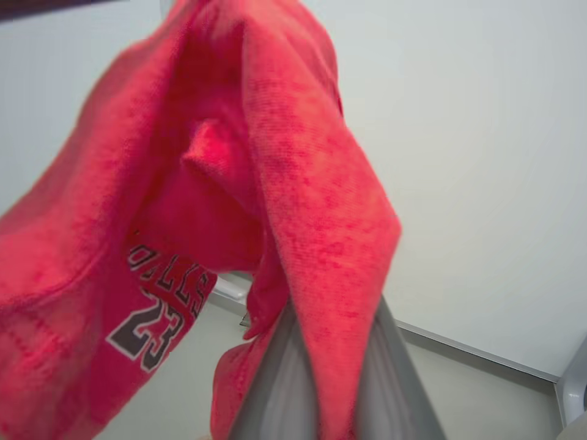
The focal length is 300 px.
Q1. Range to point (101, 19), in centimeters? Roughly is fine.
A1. 52

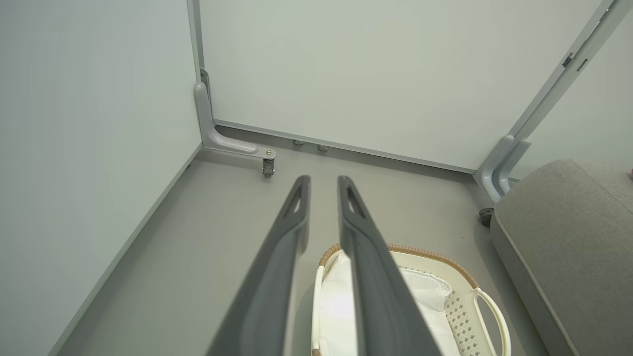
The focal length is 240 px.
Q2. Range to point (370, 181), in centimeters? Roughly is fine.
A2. 81

